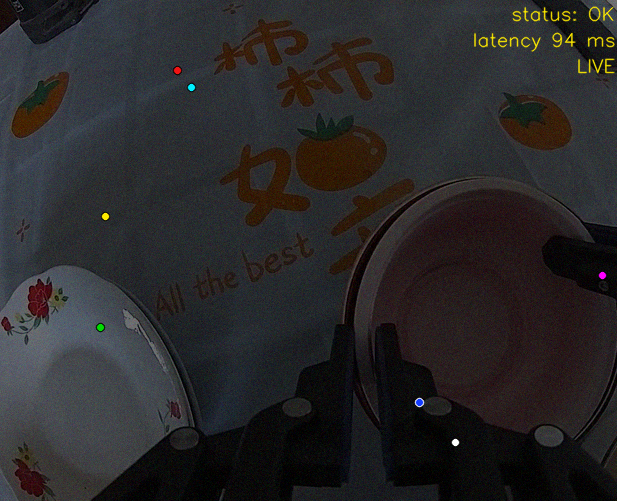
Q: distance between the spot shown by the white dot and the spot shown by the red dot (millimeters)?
319
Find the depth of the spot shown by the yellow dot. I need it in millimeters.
235
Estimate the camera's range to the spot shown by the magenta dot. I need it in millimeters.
101
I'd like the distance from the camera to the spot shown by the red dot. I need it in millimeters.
272
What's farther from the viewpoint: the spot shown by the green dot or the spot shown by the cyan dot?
spot shown by the cyan dot
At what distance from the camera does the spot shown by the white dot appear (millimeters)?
62
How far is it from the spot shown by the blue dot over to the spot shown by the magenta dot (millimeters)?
88
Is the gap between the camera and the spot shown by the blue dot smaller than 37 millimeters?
no
